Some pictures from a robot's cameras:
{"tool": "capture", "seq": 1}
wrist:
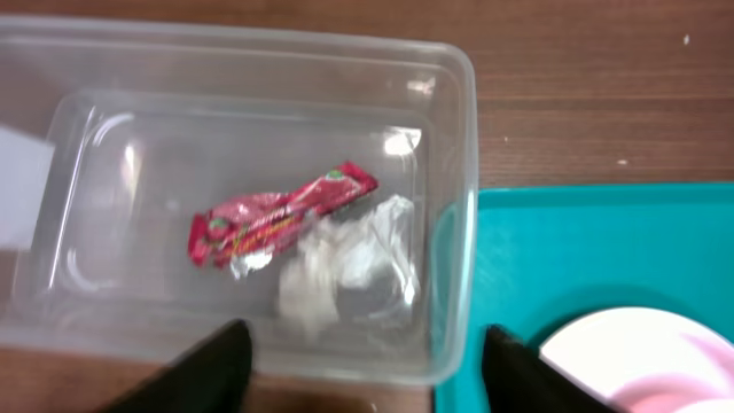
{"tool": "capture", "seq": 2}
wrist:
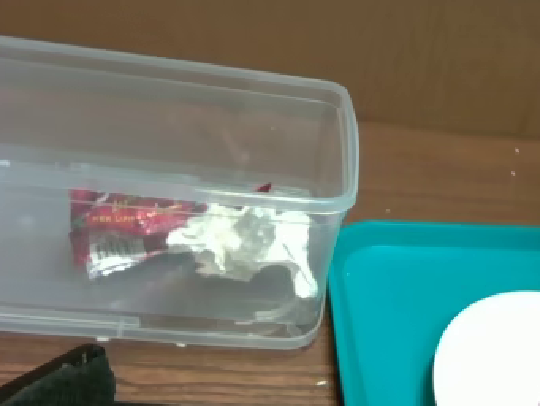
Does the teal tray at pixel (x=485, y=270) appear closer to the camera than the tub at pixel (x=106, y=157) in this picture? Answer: yes
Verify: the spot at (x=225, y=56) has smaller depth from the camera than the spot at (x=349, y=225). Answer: no
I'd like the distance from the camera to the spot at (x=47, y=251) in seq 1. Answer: 293 mm
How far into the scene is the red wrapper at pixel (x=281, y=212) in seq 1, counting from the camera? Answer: 268 mm
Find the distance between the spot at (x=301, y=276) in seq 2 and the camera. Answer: 292 mm
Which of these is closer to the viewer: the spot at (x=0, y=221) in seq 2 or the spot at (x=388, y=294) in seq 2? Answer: the spot at (x=0, y=221) in seq 2
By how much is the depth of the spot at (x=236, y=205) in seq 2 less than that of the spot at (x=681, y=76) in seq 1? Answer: 61 mm
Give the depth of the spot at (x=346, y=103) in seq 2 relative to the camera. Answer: 364 mm
